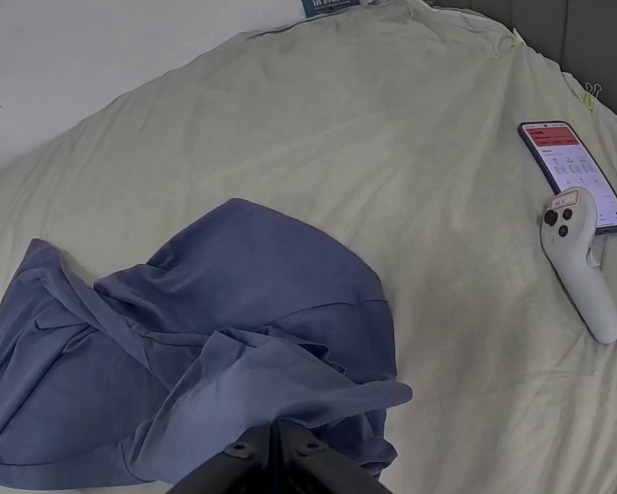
Prompt: depth check: the spot at (294, 4) vs the spot at (495, 61), which is farther
Response: spot at (294, 4)

Prompt: Distance from camera: which is greater, the spot at (511, 443) or the spot at (89, 76)?
Response: spot at (89, 76)

Prompt: Depth to the spot at (217, 57), please. Use cm.
Response: 79.6

Prompt: How far is the spot at (429, 166) from where the picture was taken, in cm?
Response: 32.5

Prompt: Report the depth value at the spot at (450, 108). Use cm.
Response: 36.9

Prompt: So how far is the spot at (495, 61) from the spot at (89, 76), in cm?
Response: 118.7

